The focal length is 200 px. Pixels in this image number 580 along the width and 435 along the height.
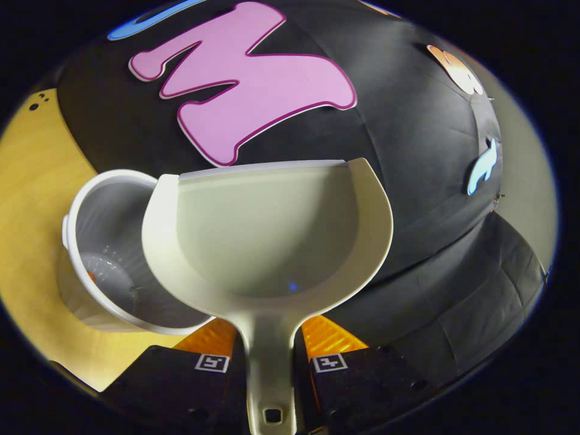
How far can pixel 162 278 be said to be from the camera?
9.6 cm

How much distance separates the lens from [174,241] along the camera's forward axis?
141 mm

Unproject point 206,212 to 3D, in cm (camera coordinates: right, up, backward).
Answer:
(-7.1, 0.5, -15.4)

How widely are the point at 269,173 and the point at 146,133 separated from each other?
322 mm

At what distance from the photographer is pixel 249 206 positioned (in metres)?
0.156

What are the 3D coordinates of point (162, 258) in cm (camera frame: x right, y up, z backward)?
(-9.1, -3.3, -11.5)

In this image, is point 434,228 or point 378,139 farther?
point 434,228

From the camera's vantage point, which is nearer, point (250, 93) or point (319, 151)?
point (250, 93)

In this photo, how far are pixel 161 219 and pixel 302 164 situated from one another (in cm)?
13.5

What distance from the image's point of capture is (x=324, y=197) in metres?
0.162

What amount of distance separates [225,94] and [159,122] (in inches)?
5.62

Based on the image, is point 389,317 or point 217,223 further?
point 389,317

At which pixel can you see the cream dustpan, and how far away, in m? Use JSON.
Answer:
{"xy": [268, 235], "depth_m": 0.151}

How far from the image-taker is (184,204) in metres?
0.155

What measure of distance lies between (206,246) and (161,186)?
0.243 ft

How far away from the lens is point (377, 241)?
129 mm

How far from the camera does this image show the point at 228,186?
0.160 m

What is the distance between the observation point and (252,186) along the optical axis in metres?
0.162

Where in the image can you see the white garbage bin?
[106,260]
